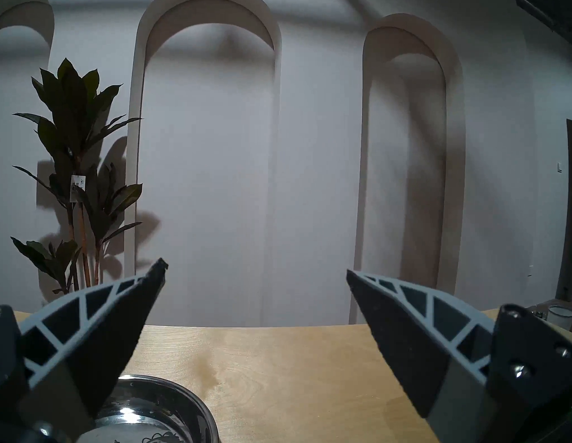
Figure out the depth difference between the spot at (x=254, y=29) and the closer dish seen at (x=156, y=427)
Roughly is fine. Say it as you would aloud. Answer: four feet
Figure out the depth difference between the spot at (x=408, y=38) and the closer spot at (x=304, y=423)
Roughly is fine. Say it as you would aloud. Answer: five feet
Figure out the depth difference between the spot at (x=479, y=225) and the closer spot at (x=3, y=194)
Roughly is fine. Say it as you would aloud. Answer: two feet
Depth reading at the spot at (x=483, y=62)? Roughly is fine. Say it as you would aloud. Answer: six feet
What's the distance from my viewpoint to the spot at (x=223, y=148)? Roughly is fine. Say it as you would aloud. Answer: five feet
Find the real distance, not the image one, between the spot at (x=304, y=423) and the spot at (x=479, y=225). Roughly is fine. Say it as you would aloud. Answer: seven feet
